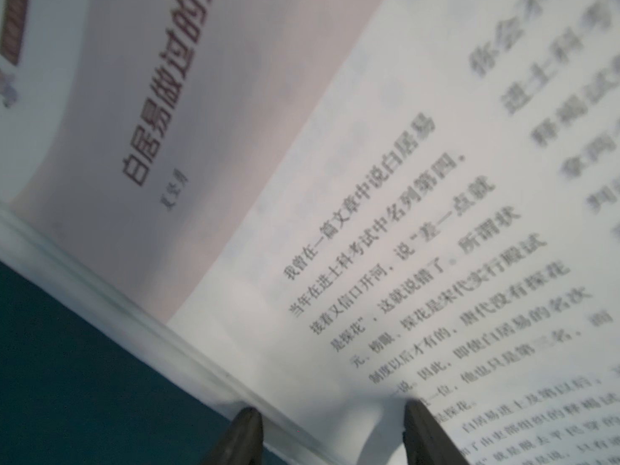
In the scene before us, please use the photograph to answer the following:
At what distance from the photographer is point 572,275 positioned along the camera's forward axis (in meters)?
0.055

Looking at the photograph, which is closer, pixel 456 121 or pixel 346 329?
pixel 456 121

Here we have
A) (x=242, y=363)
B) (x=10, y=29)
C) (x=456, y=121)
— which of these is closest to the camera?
(x=456, y=121)

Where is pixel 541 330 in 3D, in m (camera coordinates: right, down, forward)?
(0.056, 0.022, 0.063)

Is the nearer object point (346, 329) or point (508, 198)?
point (508, 198)

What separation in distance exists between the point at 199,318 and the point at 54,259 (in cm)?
4.5

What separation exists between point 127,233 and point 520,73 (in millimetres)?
98

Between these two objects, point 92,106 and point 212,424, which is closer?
point 92,106

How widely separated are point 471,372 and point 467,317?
1.9cm

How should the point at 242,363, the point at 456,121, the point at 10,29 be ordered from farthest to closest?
1. the point at 242,363
2. the point at 10,29
3. the point at 456,121

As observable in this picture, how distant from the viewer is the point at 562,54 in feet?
0.138

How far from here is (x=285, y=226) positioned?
7.0 centimetres

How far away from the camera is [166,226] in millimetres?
81

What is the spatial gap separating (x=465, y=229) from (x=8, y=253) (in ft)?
0.394

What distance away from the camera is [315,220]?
67 millimetres

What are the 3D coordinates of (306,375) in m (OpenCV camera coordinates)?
(-0.001, 0.043, 0.090)

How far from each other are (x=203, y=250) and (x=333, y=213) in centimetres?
3.9

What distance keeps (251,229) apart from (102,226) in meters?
0.045

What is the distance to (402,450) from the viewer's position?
0.092m

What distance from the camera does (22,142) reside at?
7.9 cm

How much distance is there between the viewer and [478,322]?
0.222 ft

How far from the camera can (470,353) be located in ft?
0.239

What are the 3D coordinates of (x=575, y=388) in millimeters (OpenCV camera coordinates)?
(69, 38, 67)
